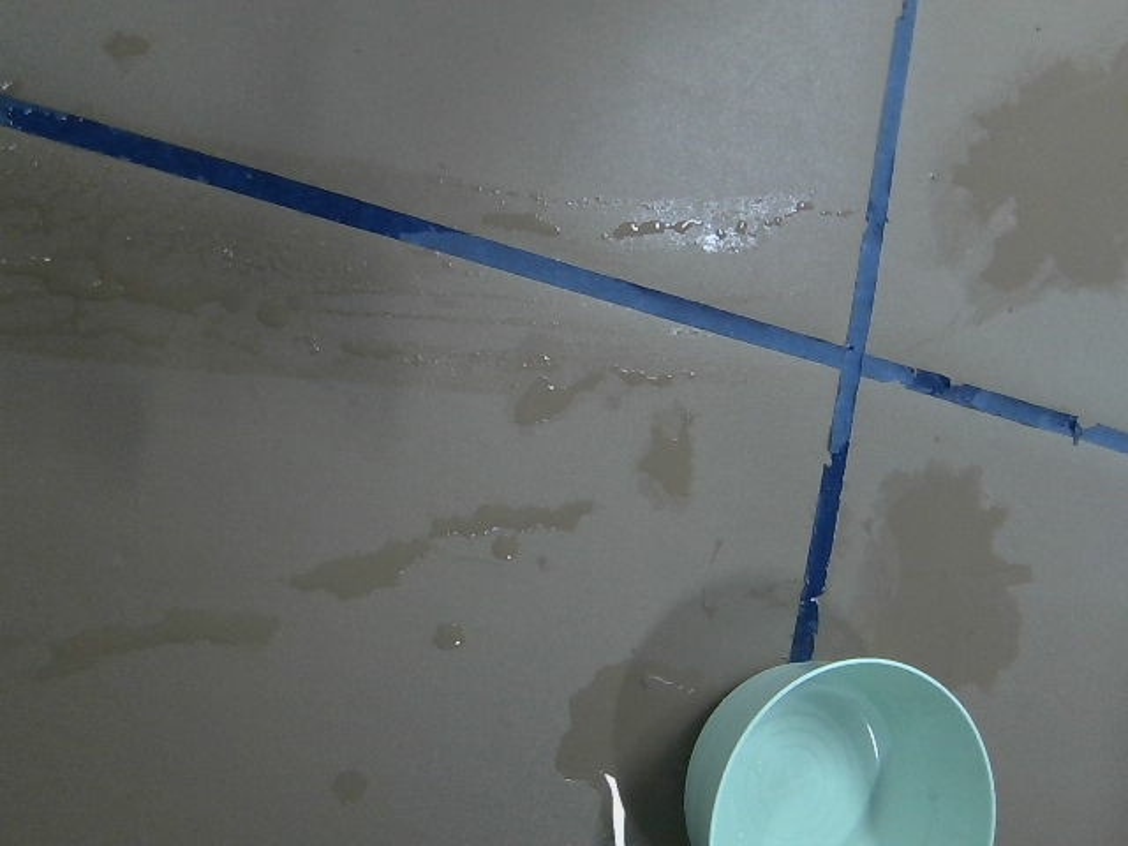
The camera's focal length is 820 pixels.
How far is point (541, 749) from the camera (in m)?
0.303
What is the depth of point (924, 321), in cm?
35.9
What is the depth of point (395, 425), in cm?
29.2
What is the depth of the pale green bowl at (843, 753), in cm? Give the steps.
Actual size ≈ 10.9 cm
Opposite edges: (693, 752), (986, 752)
Size in the image = 986 - 693 = 293 px
Distance = focal length × actual size / size in the image = 820 × 10.9 / 293 = 30.5 cm
